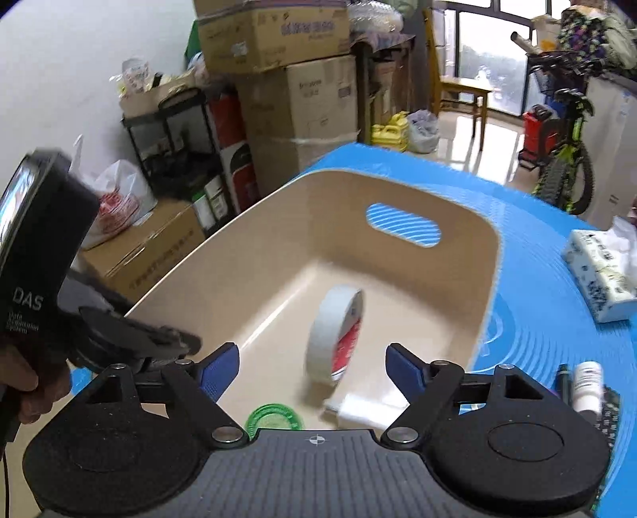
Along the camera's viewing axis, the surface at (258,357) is 11.2 inches out.
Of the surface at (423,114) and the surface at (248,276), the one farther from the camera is the surface at (423,114).
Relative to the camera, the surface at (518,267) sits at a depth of 13.2 inches.
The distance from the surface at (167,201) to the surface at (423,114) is 58.6 inches.
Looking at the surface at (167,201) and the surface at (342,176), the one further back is the surface at (167,201).
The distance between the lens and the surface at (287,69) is 28.2 inches.
